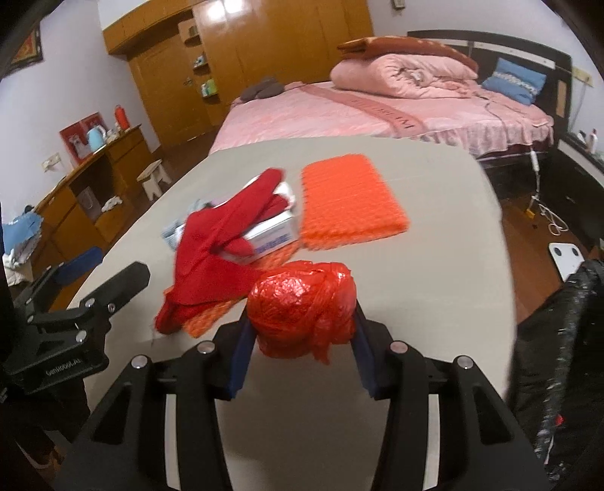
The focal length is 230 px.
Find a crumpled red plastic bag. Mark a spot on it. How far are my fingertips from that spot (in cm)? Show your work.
Where the fingertips would meet: at (304, 311), depth: about 12.9 cm
Crumpled red plastic bag: at (302, 311), depth: about 9.6 cm
Forward = object depth - fingertip depth = 9.6 - 12.9 = -3.3 cm
Right of the fingertips: about -0.1 cm
Down from the fingertips: about -0.9 cm
Distance = sqrt(forward^2 + right^2 + down^2) = sqrt((-3.3)^2 + (-0.1)^2 + (-0.9)^2) = 3.4 cm
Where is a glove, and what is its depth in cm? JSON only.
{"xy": [223, 241], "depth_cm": 16.4}
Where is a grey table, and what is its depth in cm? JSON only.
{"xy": [433, 234], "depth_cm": 19.6}
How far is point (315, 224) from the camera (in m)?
0.214
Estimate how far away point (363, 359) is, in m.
0.079
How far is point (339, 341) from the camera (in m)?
0.098
